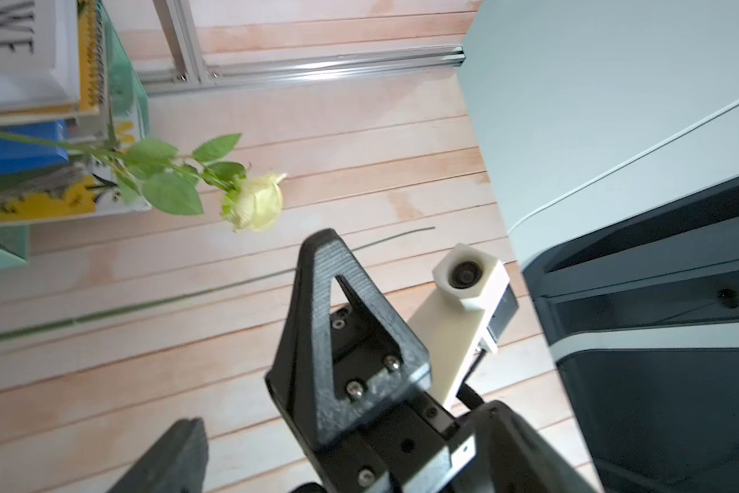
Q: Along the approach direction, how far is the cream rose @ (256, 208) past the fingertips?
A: 308 millimeters
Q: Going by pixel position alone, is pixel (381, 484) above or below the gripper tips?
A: Below
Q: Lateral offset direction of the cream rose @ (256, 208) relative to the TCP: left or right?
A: Left
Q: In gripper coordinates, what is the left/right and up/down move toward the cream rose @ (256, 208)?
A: Left by 97 millimeters and down by 98 millimeters
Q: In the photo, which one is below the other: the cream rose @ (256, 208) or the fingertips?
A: The fingertips
